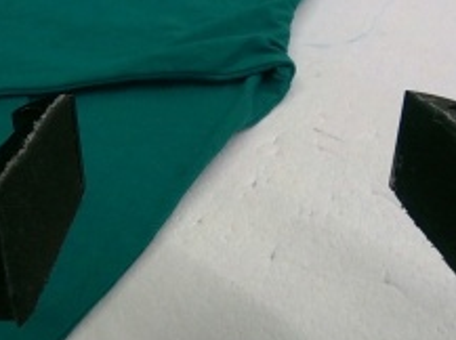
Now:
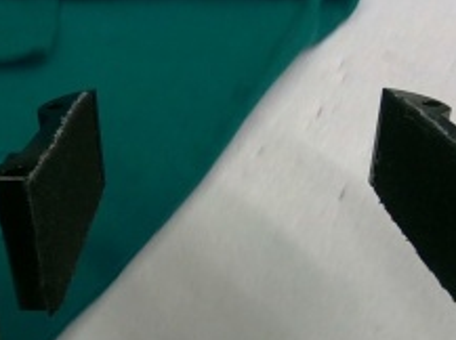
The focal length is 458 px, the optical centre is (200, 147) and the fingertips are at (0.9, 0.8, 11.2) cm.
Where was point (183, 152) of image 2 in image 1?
[130, 224]
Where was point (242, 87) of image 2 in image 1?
[183, 166]
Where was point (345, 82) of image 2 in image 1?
[279, 156]
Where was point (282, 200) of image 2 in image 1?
[217, 263]
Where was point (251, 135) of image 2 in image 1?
[191, 207]
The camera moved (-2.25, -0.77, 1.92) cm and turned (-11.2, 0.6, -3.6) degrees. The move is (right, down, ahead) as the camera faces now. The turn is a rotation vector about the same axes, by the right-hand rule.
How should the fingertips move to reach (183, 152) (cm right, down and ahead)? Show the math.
Same point in image 1: (130, 224)
Lens distortion: small
Without the rotation = (130, 224) rotated by (11.2, -0.6, 3.6) degrees = (124, 129)
Parallax in x = 124 − 183 = -59 px
Pixels from centre = 124 − 200 = -76 px
Depth = (focal length × move right − pixels from centre × move ahead) / parallax = (458 × (-2.25) − (-76) × 1.92) / (-59) = (-1030.5 − (-145.92)) / (-59) = -884.58 / (-59) = 15.0 cm
Right of the camera = (x − centre x) × depth / focal length = (183 − 200) × 15.0 / 458 = -0.6 cm
Down from the camera = (y − centre y) × depth / focal length = (152 − 147) × 15.0 / 458 = 0.2 cm
From the fingertips = (right, down, depth) − fingertips = (-0.6, 0.2, 15.0) − (0.9, 0.8, 11.2) = (-1.5, -0.6, 3.8) cm
Between the fingers? no
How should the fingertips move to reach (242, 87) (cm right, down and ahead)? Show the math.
Same point in image 1: (183, 166)
Lens distortion: small
Without the rotation = (183, 166) rotated by (11.2, -0.6, 3.6) degrees = (180, 75)
Parallax in x = 180 − 242 = -62 px
Pixels from centre = 180 − 200 = -20 px
Depth = (focal length × move right − pixels from centre × move ahead) / parallax = (458 × (-2.25) − (-20) × 1.92) / (-62) = (-1030.5 − (-38.4)) / (-62) = -992.1 / (-62) = 16.0 cm
Right of the camera = (x − centre x) × depth / focal length = (242 − 200) × 16.0 / 458 = 1.5 cm
Down from the camera = (y − centre y) × depth / focal length = (87 − 147) × 16.0 / 458 = -2.1 cm
From the fingertips = (right, down, depth) − fingertips = (1.5, -2.1, 16.0) − (0.9, 0.8, 11.2) = (0.6, -2.9, 4.8) cm
Between the fingers? no
